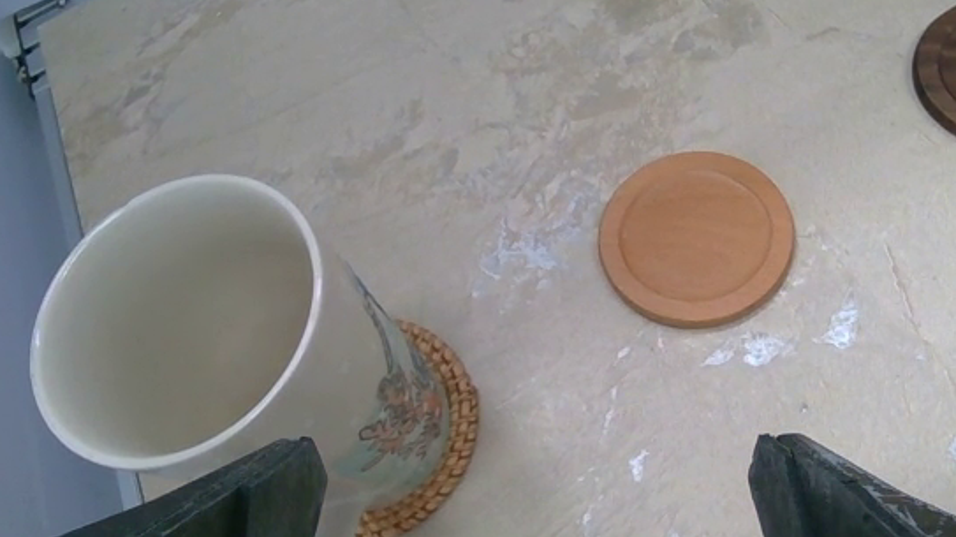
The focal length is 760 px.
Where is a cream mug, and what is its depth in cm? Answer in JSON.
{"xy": [219, 347], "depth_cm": 28.8}
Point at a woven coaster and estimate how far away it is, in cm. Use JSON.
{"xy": [400, 516], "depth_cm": 32.9}
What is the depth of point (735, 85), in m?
0.387
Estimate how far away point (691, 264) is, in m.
0.347
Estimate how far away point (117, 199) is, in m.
0.436
